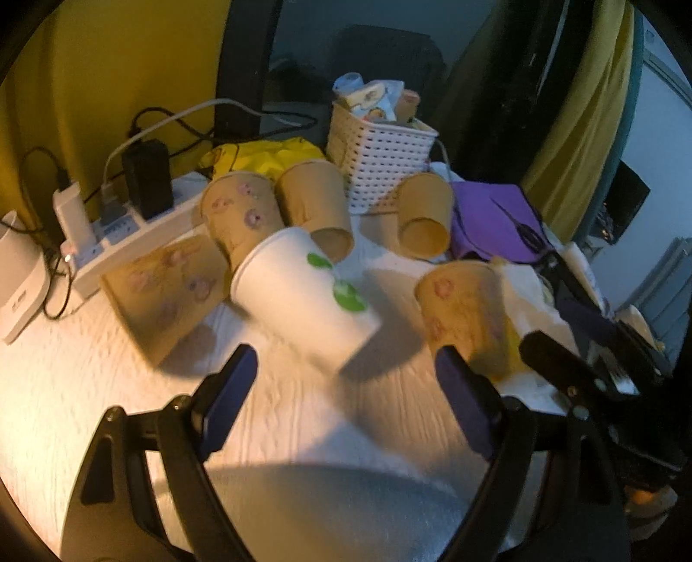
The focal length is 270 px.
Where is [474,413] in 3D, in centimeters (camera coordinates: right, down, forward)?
(4.5, 4.6, 7.6)

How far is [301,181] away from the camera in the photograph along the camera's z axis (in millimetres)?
225

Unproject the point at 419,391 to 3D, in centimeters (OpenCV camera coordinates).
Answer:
(5.8, 8.5, 18.9)

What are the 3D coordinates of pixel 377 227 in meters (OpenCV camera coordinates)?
(0.039, -0.064, 0.307)

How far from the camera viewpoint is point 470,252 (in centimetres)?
28.1

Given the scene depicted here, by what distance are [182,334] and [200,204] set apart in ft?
0.376

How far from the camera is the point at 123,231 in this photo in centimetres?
18.1

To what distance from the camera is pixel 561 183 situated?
63.5 cm

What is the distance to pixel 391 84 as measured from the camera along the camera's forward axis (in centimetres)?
24.0

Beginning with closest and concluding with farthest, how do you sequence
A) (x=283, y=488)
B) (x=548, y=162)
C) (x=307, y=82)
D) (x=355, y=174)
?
1. (x=283, y=488)
2. (x=355, y=174)
3. (x=307, y=82)
4. (x=548, y=162)

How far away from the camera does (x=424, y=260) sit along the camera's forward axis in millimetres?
283

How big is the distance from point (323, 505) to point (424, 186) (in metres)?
0.294

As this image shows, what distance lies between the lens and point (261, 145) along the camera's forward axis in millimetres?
250

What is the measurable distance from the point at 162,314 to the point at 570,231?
115.0 centimetres

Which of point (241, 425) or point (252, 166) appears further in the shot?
point (252, 166)

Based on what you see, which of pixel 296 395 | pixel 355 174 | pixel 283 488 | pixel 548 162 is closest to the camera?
pixel 283 488

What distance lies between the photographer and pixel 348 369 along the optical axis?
0.188 metres

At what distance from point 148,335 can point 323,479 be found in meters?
0.134

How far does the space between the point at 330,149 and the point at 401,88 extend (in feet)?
0.384

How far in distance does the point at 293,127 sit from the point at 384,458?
353mm

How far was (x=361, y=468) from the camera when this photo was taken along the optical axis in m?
0.141

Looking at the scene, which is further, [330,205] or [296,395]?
[330,205]

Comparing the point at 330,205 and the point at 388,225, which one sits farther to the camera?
the point at 388,225
